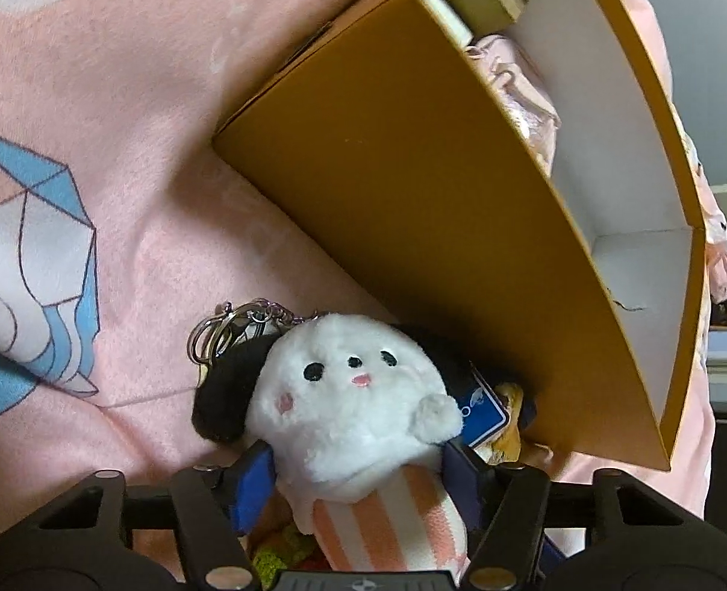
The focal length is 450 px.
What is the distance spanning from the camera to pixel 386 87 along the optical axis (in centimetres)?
10.3

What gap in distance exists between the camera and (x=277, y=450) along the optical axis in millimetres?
130

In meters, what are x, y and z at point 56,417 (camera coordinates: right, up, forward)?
(-0.090, -0.033, 0.109)

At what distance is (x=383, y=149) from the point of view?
0.122 metres

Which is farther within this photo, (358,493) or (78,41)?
(358,493)

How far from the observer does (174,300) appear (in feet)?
0.467

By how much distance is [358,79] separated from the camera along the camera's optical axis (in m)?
0.104

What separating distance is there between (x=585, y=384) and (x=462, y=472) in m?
0.095

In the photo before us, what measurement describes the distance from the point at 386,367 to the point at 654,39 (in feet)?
2.251

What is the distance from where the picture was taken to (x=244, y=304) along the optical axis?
16.0 cm

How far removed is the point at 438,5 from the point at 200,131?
0.529 feet

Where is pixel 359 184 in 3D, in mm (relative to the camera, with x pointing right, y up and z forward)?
(-1, 34, 139)

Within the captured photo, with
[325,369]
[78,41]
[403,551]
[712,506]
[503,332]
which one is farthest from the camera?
[712,506]

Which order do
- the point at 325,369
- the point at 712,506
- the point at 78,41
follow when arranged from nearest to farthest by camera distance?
the point at 78,41 < the point at 325,369 < the point at 712,506

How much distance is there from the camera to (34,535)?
56 mm

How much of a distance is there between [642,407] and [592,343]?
0.173 feet

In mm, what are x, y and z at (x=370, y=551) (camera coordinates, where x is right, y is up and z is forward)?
(2, -73, 118)

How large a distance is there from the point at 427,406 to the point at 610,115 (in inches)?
10.60

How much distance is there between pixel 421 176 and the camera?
12.4 centimetres

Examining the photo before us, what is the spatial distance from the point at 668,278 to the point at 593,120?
139 mm

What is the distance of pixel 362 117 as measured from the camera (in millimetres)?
115

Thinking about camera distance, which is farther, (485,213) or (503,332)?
(503,332)

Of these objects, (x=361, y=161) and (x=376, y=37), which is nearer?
(x=376, y=37)
